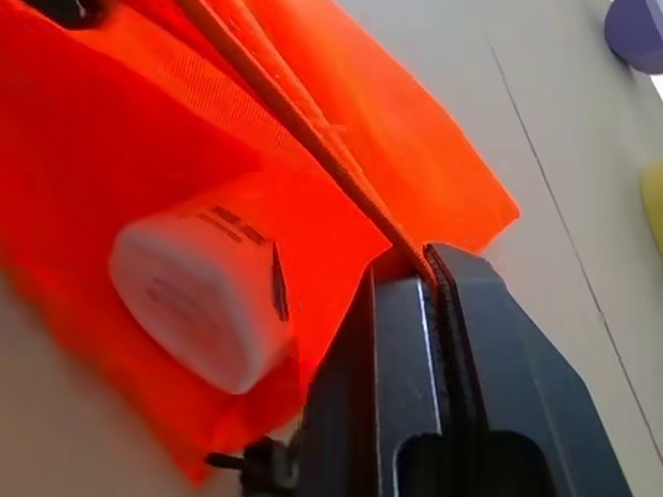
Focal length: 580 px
**Question:** What depth would a depth sensor at the camera report for the white tube near column 203, row 293? I need it in metres.
**Answer:** 0.121 meters

**Question:** How far back from the lens is point column 499, row 25? I need it in metres.
**Answer:** 0.404 meters

**Question:** Is point column 424, row 324 at less than 0.09 meters from the camera?
**Answer:** yes

**Question:** What's the camera's distance to point column 365, row 279? I need it in metres.
**Answer:** 0.078 meters

